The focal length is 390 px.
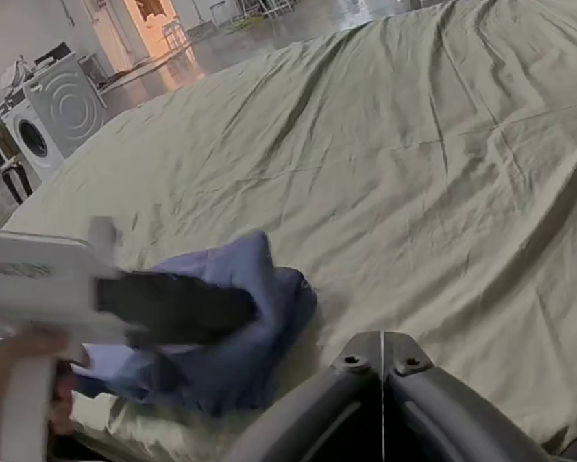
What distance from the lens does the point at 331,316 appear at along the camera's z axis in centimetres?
33.9

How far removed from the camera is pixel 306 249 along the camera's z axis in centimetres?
41.5

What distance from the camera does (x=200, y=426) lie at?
0.313 m

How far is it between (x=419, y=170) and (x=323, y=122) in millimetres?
240

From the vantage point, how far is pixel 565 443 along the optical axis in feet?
0.589

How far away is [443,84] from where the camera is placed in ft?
1.819

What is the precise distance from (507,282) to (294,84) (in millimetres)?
683

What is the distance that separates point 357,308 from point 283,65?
2.723 ft

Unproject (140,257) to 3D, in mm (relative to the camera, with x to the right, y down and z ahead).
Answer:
(-215, 42, 549)

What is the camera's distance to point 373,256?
36.7cm

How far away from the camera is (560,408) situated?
19.3 centimetres

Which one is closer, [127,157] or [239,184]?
[239,184]

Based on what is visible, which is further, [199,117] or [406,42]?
[199,117]

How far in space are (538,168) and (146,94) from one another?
5152mm

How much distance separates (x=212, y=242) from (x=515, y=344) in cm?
37.0

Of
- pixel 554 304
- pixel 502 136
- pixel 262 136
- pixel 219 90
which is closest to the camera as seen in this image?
pixel 554 304

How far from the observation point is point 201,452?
297 millimetres

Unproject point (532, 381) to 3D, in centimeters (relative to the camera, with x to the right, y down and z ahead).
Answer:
(15.6, 10.9, 21.6)

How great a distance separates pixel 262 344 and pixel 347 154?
31.1cm

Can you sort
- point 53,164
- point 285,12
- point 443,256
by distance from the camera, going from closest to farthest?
point 443,256 → point 53,164 → point 285,12

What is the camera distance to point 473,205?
35.4cm

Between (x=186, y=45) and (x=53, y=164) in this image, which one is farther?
(x=186, y=45)

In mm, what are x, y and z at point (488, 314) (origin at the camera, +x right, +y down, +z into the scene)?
(149, 69, 268)
